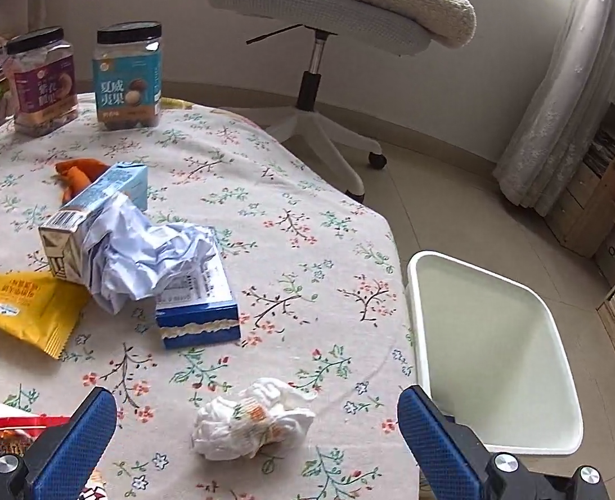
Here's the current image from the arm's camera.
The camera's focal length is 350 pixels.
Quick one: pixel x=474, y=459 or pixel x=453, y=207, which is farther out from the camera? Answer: Pixel x=453, y=207
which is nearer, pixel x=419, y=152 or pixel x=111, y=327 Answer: Pixel x=111, y=327
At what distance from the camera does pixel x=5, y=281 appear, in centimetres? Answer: 20.2 cm
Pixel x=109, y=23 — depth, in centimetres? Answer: 96.9 cm
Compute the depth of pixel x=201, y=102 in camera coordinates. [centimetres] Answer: 126.9 cm
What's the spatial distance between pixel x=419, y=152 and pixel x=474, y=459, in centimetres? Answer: 150.5 cm
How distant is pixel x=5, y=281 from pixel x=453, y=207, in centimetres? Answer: 118.9 cm
